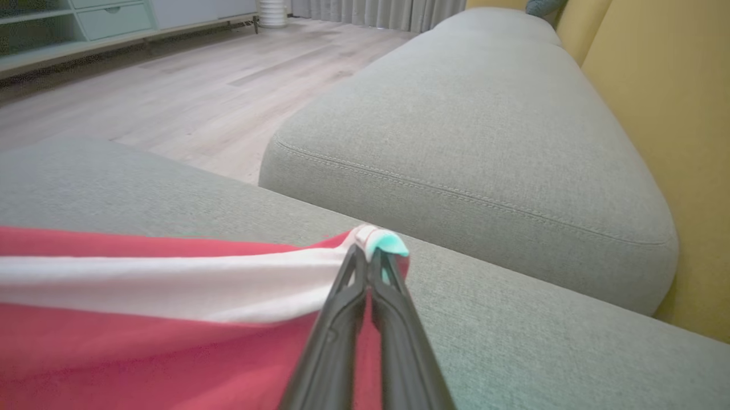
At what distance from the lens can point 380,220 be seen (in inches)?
13.79

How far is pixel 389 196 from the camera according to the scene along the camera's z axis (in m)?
0.343

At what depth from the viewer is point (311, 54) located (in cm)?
204.0

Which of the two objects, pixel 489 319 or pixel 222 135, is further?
pixel 222 135

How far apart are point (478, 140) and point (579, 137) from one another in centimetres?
15.7

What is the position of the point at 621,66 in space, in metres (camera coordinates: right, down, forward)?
(0.618, -0.390, 0.645)

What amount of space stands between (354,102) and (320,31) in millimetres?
2885

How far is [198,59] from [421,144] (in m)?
2.154

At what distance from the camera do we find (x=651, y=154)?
0.436m

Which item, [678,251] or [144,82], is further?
[144,82]

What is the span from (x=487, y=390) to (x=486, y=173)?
0.835ft

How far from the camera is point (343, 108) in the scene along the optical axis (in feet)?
1.374

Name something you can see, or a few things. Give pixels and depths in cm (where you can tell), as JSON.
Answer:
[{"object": "garment", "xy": [142, 318]}, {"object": "low cabinet", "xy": [85, 23], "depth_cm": 141.4}]

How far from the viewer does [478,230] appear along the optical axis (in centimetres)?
31.9

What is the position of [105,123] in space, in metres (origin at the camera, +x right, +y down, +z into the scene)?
(-1.075, -0.435, 1.120)

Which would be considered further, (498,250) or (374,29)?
(374,29)

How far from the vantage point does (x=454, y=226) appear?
326 mm

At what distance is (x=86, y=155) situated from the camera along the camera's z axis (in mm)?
285
